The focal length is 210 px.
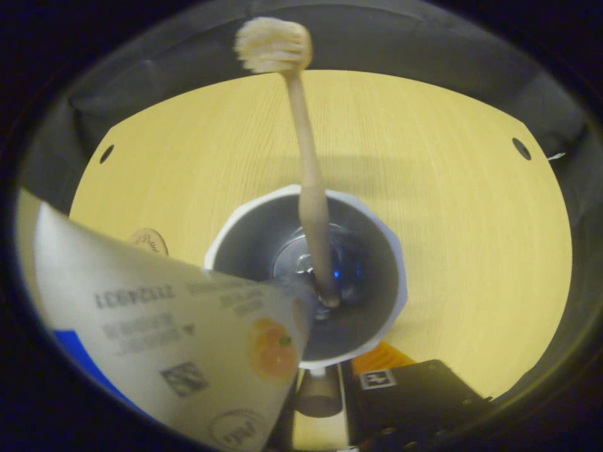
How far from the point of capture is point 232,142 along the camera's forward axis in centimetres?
20.4

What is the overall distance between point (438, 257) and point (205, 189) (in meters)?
0.234

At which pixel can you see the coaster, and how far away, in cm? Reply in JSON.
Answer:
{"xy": [149, 240], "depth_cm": 17.4}

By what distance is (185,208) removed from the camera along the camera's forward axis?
7.27 inches

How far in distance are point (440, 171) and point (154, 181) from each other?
0.334 metres

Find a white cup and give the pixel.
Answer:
(377,301)

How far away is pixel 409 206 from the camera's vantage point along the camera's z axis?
6.40 inches

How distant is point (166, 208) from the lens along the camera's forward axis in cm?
18.7

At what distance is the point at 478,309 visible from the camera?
0.399 ft

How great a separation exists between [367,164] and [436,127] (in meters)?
0.132

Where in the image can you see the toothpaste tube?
(166,326)

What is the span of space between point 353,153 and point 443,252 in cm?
13.8

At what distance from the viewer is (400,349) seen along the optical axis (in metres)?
0.127

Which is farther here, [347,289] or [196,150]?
[196,150]

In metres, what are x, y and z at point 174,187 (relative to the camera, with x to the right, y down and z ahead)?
(-0.146, -0.050, 0.194)

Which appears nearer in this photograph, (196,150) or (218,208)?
(218,208)

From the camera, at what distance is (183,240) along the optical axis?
0.174 meters

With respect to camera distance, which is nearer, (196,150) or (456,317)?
(456,317)

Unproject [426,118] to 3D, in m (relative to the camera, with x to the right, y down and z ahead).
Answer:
(0.161, -0.166, 0.194)

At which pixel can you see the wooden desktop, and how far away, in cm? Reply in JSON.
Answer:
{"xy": [455, 188], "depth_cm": 16.1}

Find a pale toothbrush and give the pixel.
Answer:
(308, 169)

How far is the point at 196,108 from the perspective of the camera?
0.243m
